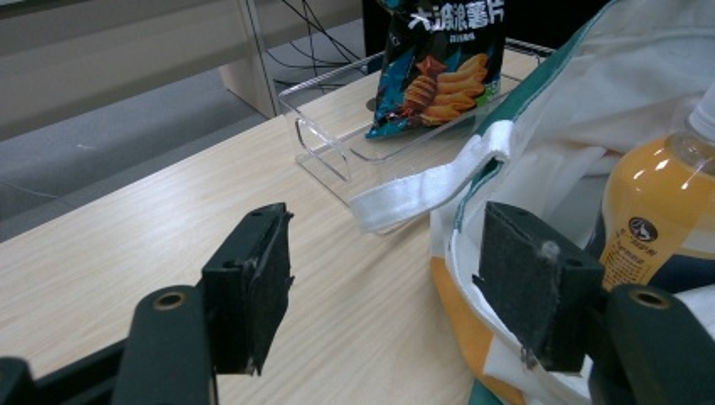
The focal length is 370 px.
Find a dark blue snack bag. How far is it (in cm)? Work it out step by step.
Location: (440, 76)
Edges: (381, 69), (499, 69)
Size in pixels = 499 - 381 = 118 px
Physical size ≈ 11.9 cm
Depth = focal length × physical size / size in pixels = 370 × 11.9 / 118 = 37.3 cm
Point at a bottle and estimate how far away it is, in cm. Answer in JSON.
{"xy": [651, 243], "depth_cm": 15.0}
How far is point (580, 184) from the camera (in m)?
0.318
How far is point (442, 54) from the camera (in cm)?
34.2
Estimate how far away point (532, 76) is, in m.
0.200
